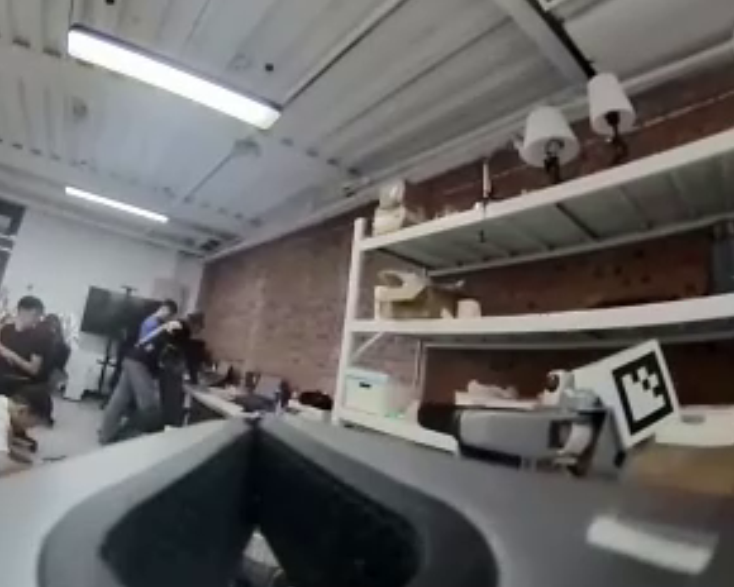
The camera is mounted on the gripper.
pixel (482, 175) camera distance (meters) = 2.5
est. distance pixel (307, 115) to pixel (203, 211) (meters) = 2.5
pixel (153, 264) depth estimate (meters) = 5.1
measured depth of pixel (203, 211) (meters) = 4.4
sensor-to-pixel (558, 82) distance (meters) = 2.1
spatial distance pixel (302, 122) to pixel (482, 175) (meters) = 1.3
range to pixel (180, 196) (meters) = 4.1
